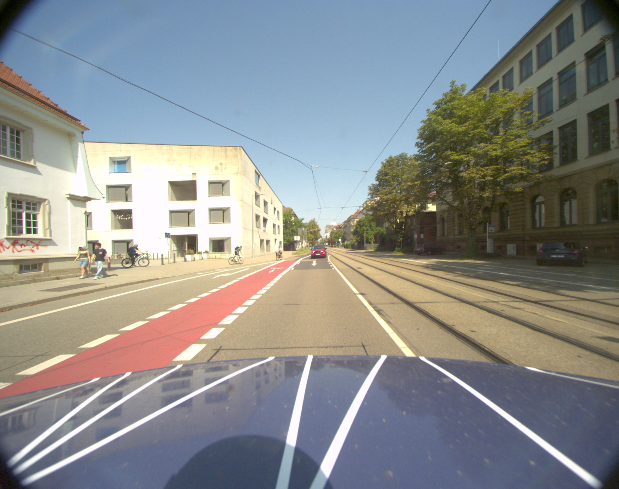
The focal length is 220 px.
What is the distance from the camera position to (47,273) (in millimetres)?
10124

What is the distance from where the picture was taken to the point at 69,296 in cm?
789

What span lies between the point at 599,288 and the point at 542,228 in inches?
629

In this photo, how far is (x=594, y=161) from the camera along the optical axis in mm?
14914

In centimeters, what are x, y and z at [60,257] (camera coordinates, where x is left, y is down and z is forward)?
(1230, 54, 1066)

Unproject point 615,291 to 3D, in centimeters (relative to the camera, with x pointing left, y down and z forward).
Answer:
(-907, 132, 647)

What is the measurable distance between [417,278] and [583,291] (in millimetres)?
4527

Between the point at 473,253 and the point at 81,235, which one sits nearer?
the point at 81,235

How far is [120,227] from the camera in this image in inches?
1100

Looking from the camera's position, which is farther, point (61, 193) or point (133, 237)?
point (133, 237)

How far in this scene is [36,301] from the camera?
281 inches

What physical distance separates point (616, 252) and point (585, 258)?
273 centimetres

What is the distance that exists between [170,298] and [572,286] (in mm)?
13445

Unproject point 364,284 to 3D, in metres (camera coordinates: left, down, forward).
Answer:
(-2.02, 1.42, 8.27)

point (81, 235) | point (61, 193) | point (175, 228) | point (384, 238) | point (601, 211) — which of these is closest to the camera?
point (61, 193)

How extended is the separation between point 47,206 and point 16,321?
7840 millimetres

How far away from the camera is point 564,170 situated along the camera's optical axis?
16788 millimetres

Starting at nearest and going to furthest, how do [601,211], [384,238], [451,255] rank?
1. [601,211]
2. [451,255]
3. [384,238]

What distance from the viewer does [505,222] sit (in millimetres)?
23158

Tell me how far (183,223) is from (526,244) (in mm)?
36014

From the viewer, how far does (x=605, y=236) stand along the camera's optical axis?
1427 centimetres

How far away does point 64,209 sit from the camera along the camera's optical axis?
10979 mm
